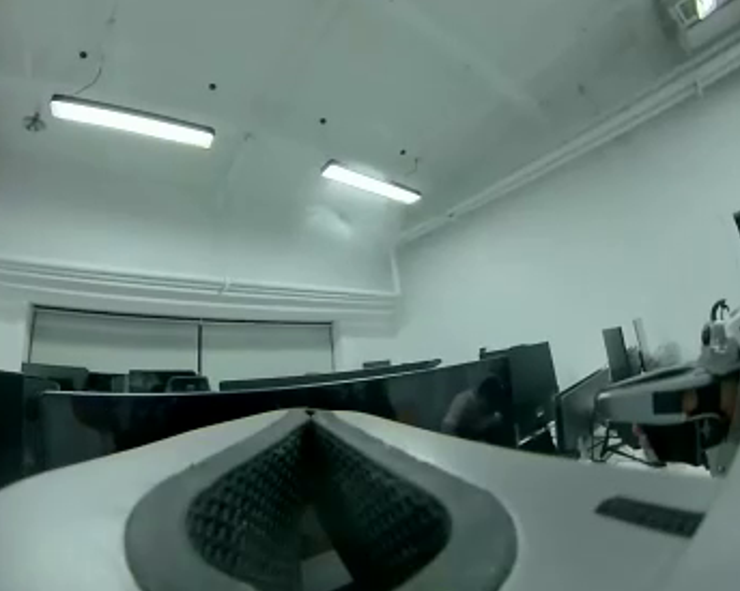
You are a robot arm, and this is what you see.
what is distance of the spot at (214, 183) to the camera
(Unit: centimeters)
about 323.1 cm
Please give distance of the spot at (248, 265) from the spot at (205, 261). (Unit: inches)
about 19.5 in
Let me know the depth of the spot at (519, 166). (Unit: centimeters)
about 340.8 cm
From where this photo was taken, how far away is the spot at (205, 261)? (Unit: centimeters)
about 315.7 cm
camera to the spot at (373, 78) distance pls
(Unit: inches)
about 94.3 in
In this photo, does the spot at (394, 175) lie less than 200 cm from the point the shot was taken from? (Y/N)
N
